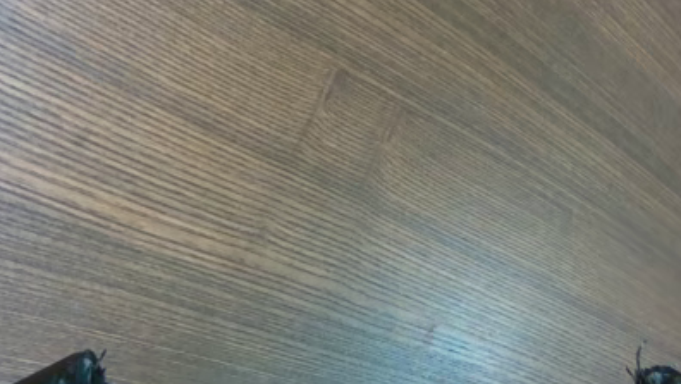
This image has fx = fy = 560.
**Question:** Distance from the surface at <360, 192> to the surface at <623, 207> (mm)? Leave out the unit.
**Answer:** 187

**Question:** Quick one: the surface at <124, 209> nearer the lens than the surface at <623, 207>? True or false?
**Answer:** True.

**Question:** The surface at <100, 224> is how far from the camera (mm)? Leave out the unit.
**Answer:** 210

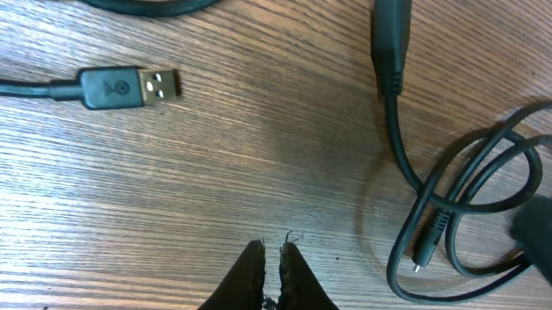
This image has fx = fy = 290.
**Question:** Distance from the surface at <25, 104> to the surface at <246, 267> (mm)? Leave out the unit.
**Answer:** 99

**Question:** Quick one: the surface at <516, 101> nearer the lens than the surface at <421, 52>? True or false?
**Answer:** False.

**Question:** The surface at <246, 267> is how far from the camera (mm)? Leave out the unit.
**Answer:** 73

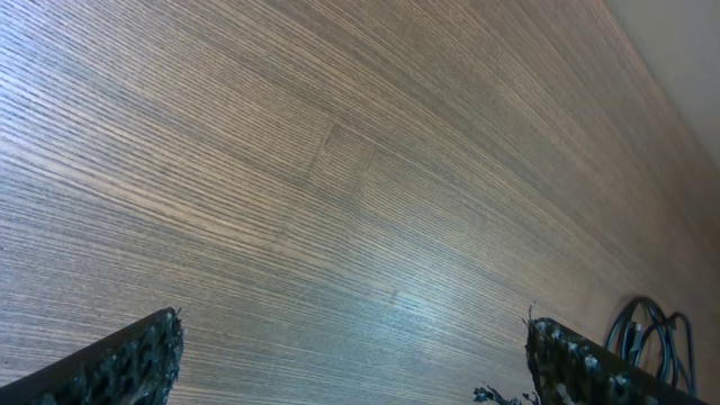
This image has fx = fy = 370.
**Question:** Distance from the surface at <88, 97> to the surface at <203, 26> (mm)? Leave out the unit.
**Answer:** 70

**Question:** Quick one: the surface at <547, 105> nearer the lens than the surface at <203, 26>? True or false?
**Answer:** False.

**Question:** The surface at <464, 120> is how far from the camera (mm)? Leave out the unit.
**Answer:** 304

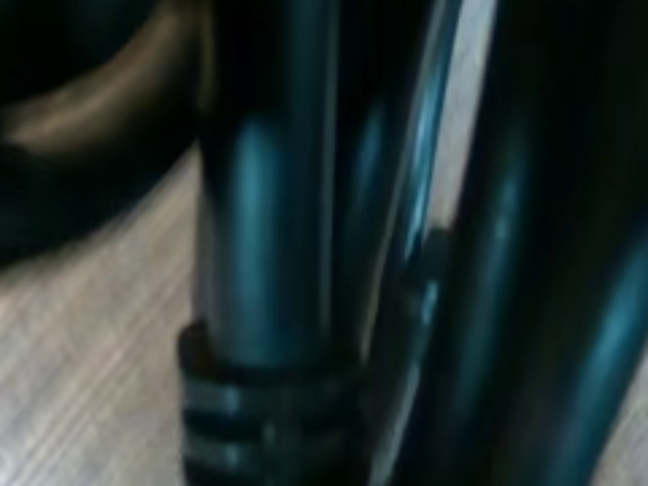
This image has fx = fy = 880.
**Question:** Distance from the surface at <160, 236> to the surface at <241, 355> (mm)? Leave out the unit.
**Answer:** 91

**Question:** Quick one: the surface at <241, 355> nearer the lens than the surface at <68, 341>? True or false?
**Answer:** True.

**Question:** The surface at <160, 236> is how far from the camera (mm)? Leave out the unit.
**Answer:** 154

